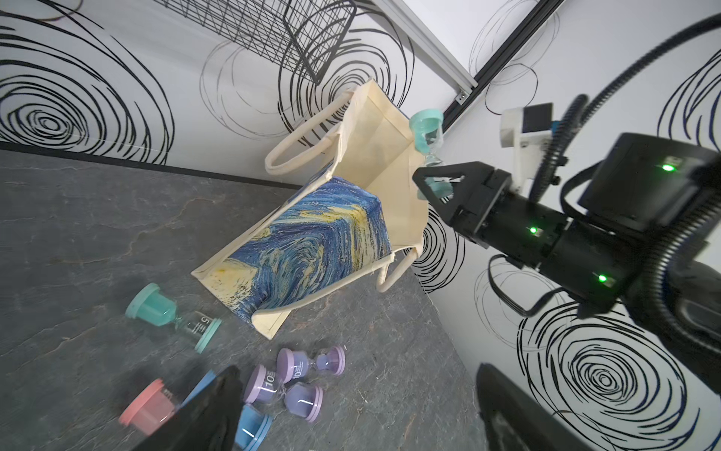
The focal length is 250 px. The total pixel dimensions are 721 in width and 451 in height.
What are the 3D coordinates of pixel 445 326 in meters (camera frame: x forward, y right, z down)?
(0.759, 0.264, 0.276)

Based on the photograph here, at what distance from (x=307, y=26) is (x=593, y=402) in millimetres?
887

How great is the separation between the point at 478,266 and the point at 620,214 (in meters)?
0.536

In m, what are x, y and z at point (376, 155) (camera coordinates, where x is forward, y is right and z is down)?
(0.552, 0.039, -0.148)

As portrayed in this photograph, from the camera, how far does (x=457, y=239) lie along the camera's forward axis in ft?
2.402

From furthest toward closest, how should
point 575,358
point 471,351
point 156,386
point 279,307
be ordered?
point 471,351 > point 575,358 > point 279,307 > point 156,386

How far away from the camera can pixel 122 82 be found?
1.264ft

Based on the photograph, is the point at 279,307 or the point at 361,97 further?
the point at 361,97

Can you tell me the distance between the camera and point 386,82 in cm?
58.0

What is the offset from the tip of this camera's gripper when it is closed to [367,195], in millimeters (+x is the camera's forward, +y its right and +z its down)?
(179, 10, -84)

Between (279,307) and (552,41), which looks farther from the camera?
(552,41)

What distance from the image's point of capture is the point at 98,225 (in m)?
0.358

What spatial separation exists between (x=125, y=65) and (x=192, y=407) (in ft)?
1.659

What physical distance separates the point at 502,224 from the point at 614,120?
49.9 centimetres

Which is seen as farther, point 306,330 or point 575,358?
point 575,358

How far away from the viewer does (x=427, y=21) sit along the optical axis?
49.4 cm

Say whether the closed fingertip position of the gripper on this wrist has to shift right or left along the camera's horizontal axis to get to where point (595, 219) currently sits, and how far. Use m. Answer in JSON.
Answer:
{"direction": "right", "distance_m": 0.188}

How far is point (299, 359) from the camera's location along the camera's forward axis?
380 millimetres

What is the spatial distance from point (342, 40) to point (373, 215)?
0.371 metres

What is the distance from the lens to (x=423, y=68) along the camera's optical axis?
59.3 centimetres

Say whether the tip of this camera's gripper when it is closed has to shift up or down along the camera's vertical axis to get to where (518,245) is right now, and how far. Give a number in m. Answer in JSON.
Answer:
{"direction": "up", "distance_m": 0.035}

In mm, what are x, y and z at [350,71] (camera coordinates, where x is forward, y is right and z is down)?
(527, -16, -306)

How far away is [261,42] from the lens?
0.423m

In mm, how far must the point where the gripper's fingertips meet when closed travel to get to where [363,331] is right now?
460

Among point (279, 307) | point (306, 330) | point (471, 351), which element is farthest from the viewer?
point (471, 351)

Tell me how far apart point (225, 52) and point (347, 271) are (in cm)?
39.5

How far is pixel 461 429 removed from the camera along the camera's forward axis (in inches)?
20.99
